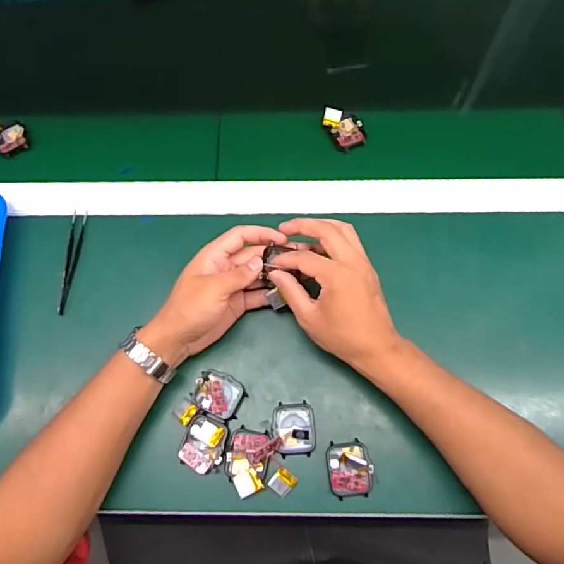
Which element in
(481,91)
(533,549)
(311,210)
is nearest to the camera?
(533,549)

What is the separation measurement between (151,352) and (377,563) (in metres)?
0.385

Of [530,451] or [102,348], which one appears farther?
[102,348]

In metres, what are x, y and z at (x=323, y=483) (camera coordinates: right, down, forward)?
(0.037, 0.179, 0.429)

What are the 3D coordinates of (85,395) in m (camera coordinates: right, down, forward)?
(-0.167, 0.097, 0.412)

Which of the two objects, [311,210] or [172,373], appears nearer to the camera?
[172,373]

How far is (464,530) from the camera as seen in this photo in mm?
613

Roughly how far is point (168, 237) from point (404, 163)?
0.299 meters

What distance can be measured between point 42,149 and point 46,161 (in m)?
0.015

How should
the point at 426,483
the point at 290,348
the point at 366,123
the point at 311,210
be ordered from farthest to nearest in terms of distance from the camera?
1. the point at 366,123
2. the point at 311,210
3. the point at 290,348
4. the point at 426,483

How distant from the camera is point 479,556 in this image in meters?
0.606

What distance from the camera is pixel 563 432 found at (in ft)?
1.462

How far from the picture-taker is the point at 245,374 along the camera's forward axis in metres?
0.467

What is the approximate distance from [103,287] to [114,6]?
1.344ft

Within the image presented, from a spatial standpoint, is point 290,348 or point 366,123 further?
point 366,123

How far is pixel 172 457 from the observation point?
435mm

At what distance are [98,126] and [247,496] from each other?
0.440 m

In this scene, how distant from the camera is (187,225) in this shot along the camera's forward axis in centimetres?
52.4

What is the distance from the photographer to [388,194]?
56.3 cm

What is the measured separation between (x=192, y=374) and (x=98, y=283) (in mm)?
140

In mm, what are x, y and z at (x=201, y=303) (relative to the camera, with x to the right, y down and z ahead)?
(-70, 18, 417)

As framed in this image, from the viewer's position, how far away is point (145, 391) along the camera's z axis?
0.424 m

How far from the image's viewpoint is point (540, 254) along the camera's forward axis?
498 millimetres
